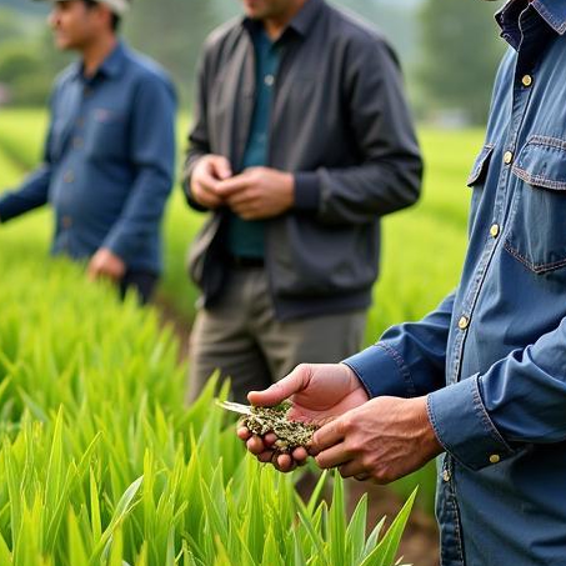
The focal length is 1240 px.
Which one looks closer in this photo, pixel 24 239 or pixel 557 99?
pixel 557 99

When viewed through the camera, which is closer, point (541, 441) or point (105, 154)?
point (541, 441)

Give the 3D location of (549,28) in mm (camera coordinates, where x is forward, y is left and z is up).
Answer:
(2165, -460, 442)

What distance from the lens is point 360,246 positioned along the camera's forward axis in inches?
171

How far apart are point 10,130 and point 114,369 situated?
127ft

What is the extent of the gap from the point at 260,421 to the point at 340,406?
0.67 ft

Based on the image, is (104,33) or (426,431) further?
(104,33)

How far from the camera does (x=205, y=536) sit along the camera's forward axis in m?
2.19

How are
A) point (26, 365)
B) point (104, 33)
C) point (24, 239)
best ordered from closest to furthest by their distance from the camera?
point (26, 365), point (104, 33), point (24, 239)

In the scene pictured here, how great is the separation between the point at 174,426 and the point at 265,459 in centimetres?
107

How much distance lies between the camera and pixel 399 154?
13.6ft

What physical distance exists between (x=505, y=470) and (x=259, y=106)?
2.46 meters

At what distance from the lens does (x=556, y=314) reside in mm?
2061

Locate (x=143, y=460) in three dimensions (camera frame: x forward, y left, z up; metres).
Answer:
(2.66, 0.30, -0.38)

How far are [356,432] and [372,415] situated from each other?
0.04 meters

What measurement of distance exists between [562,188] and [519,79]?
330mm

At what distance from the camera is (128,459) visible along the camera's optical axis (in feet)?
8.94

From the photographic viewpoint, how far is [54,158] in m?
6.19

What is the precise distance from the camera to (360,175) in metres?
4.11

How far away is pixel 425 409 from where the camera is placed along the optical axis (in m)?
2.06

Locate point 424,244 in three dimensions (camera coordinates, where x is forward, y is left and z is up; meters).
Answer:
(11.12, -1.26, 0.35)

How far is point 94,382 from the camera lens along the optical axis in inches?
142

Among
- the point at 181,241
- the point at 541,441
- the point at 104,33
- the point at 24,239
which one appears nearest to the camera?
the point at 541,441
